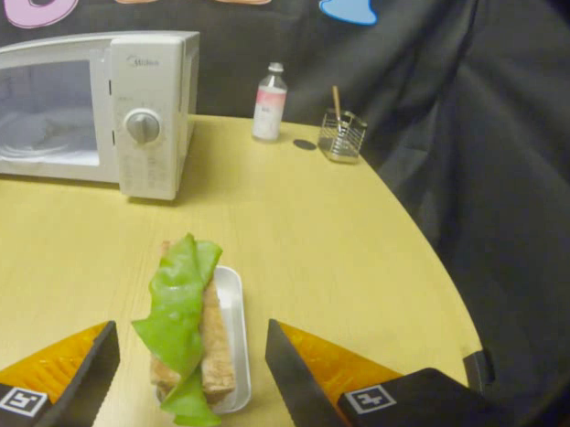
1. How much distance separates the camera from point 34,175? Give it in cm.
32.1
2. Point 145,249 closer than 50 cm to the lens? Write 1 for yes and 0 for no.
1
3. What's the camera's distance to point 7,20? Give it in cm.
29.9
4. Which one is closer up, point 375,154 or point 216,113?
point 216,113
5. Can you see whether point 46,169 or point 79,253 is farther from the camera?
point 46,169
